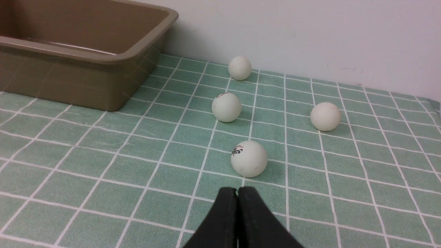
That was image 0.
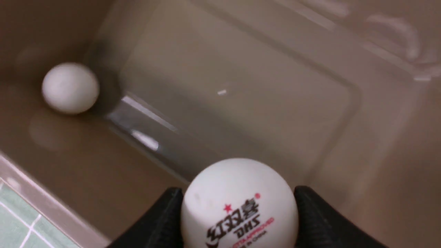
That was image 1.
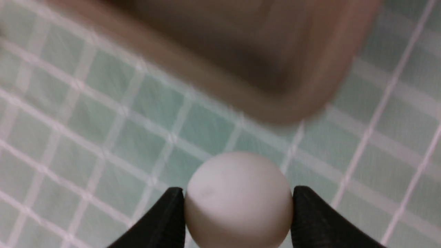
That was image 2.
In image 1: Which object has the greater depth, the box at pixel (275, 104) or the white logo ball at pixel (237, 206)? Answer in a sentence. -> The box sits farther back.
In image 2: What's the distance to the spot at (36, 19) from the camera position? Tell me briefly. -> Around 28.1 centimetres.
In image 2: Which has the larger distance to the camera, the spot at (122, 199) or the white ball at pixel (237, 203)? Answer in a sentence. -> It's the spot at (122, 199).
